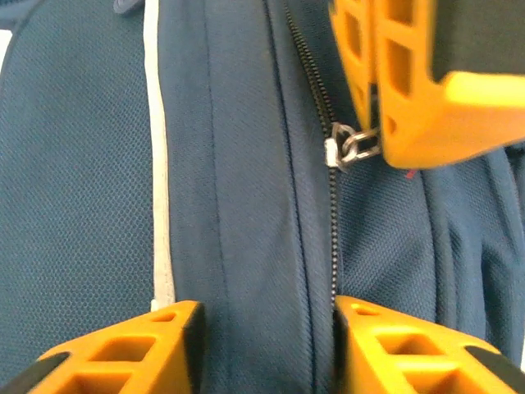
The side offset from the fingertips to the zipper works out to 2.2 cm right.
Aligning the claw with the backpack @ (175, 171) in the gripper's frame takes 3.4 cm left and 2.8 cm up.
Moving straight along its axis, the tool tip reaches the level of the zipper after 1.8 cm.
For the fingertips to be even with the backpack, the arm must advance 4.2 cm.
